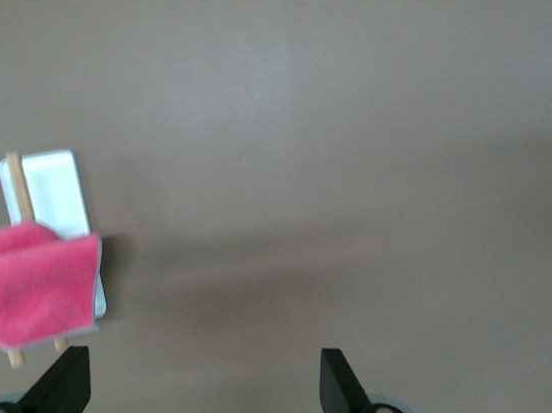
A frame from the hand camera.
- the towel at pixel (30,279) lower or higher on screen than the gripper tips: higher
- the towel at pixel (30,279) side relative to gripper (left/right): left
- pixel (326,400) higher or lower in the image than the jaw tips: lower
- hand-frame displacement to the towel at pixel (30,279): left: 21.7 cm; down: 4.3 cm; forward: 27.1 cm
